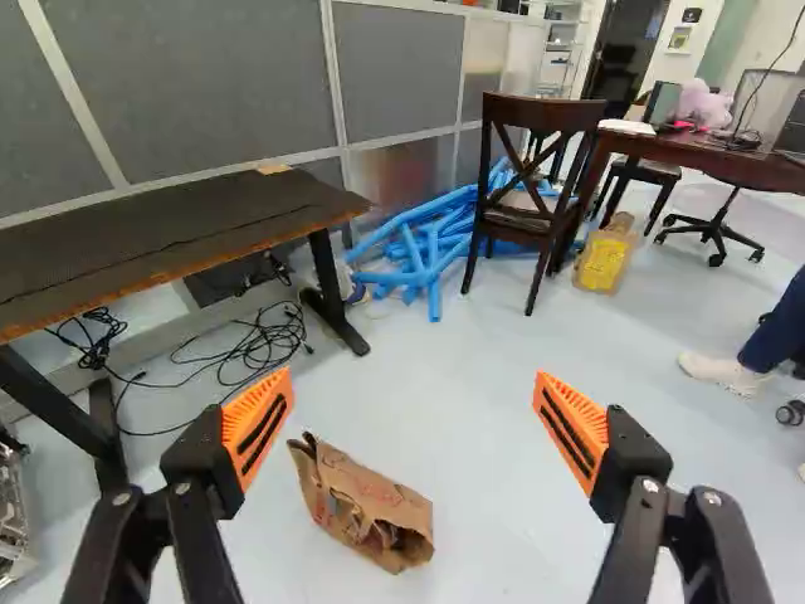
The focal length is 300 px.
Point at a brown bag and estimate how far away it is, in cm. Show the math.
Pixel: (362, 500)
Endpoints: (294, 463), (433, 551)
Span in the image = sqrt((433 - 294)^2 + (551 - 463)^2) = 165 px
Physical span ≈ 35.4 cm
Depth = focal length * physical span / span in the image = 300 * 35.4 / 165 = 64.4 cm
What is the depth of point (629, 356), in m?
1.334
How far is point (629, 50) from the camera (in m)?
4.781
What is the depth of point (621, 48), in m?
4.833
